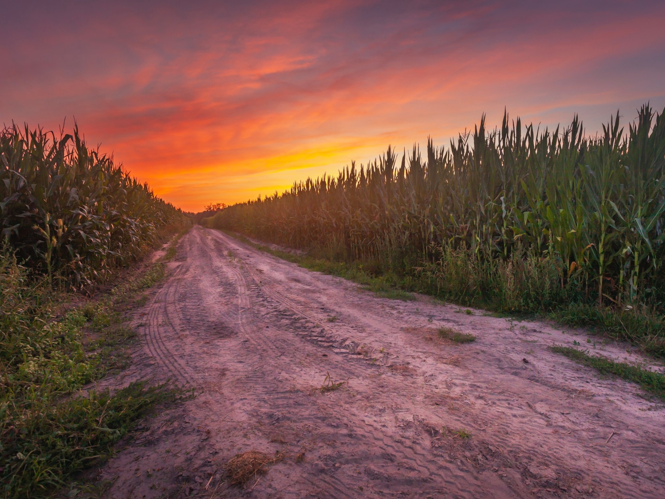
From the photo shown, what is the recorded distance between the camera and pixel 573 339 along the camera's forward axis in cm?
444

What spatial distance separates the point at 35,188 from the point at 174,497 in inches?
255

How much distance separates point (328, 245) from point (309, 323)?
9604mm

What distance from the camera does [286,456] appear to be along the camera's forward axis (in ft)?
7.47

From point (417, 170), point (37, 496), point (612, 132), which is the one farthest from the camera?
point (417, 170)

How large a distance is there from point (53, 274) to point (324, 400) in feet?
19.9

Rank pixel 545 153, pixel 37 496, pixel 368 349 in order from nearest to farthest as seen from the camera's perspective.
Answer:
pixel 37 496
pixel 368 349
pixel 545 153

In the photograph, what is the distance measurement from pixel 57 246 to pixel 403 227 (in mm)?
7886

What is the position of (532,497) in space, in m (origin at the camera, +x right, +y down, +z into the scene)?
(1.14, 1.41, 1.92)

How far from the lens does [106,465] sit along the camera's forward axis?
232 centimetres

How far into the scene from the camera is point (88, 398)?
9.99 ft

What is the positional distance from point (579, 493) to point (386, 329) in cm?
307

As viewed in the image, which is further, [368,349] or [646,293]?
[646,293]

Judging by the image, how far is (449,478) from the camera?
2.07 m

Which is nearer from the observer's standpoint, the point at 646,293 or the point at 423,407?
the point at 423,407

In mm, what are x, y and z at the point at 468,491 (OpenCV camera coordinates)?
(792, 1415, 1966)

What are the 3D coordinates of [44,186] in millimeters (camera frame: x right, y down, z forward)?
(-5328, -1150, 6341)

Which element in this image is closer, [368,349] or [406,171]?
[368,349]

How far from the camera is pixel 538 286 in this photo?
18.6ft

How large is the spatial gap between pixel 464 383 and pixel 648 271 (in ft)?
12.4

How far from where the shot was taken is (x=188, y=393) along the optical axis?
3185mm

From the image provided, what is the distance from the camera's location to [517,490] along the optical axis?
6.47ft

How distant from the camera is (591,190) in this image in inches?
214
